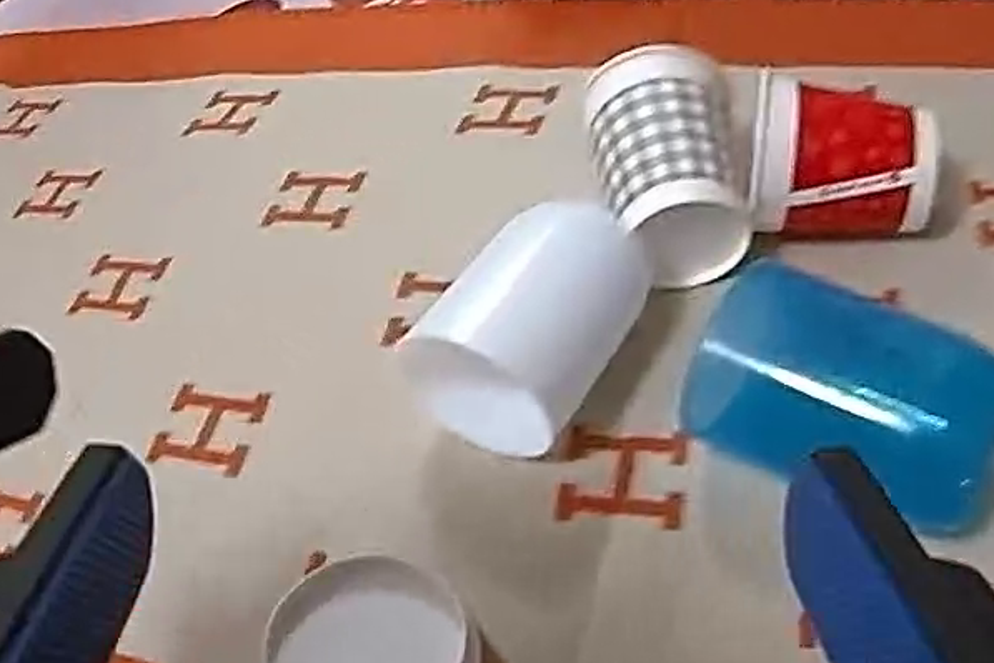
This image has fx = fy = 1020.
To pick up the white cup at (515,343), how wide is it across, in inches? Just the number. 2.4
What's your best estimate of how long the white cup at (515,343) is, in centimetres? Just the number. 10.2
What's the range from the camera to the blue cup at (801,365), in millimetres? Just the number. 312
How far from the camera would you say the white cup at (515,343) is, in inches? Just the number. 13.6
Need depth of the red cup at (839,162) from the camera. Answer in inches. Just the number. 15.5
